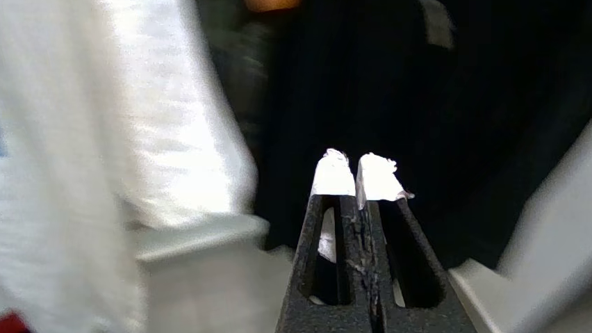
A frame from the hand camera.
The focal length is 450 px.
camera to the spot at (x=8, y=209) distance pls
(in centimeters) Digits only. -> 39
Check: the spot at (x=191, y=272) nearer than 300 cm to camera? -> Yes.
Please tell me the depth of the spot at (x=220, y=264) as seen from the camera. (in centimeters) Digits only. -> 133
